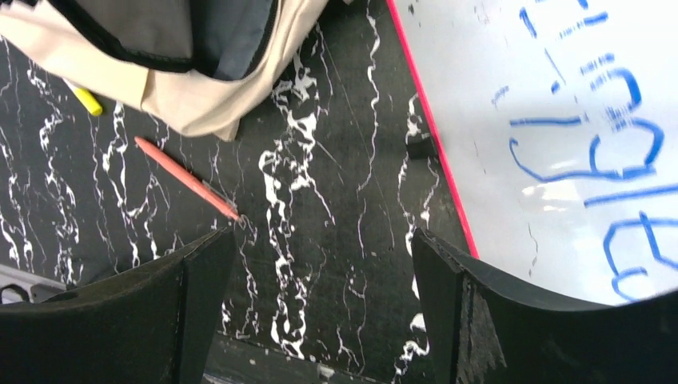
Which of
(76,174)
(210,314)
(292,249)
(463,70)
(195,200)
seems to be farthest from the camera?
(76,174)

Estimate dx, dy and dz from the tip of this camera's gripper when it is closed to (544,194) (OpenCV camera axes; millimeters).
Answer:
(111, -18, 24)

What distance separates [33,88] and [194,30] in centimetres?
28.2

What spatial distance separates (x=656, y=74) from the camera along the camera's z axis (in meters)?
0.119

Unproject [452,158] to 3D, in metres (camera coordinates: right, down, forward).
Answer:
(0.074, -0.025, 0.227)

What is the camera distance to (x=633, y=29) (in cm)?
12.0

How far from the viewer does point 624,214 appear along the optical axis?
143mm

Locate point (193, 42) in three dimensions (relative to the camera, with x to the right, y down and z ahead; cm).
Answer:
(-11.7, -12.2, 27.4)

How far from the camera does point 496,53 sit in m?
0.172

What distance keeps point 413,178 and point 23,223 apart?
0.556 meters

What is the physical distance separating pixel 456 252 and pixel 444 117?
13.1 centimetres

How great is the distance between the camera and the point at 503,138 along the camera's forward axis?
0.185 meters

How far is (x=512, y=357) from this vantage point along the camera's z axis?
0.065 m

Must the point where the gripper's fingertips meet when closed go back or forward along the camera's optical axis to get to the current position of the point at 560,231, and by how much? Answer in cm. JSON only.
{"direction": "forward", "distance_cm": 2.3}

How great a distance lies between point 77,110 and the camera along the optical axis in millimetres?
391

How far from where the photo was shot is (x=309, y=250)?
32.5 centimetres

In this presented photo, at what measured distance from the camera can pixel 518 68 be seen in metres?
0.163

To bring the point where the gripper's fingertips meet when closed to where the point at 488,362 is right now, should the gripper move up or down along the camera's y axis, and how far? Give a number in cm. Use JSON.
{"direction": "down", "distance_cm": 1.9}

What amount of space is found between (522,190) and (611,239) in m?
0.046

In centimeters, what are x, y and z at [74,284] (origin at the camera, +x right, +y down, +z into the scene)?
(-37.1, 12.4, 48.0)

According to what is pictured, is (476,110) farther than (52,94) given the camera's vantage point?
No

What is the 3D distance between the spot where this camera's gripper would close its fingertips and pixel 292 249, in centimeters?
18.9

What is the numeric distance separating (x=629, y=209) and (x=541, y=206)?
0.040m

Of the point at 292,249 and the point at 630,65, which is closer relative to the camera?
the point at 630,65

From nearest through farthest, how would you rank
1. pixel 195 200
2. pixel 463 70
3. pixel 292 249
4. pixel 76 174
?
pixel 463 70
pixel 292 249
pixel 195 200
pixel 76 174

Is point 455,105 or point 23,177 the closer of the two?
point 455,105

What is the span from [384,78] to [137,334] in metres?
0.235
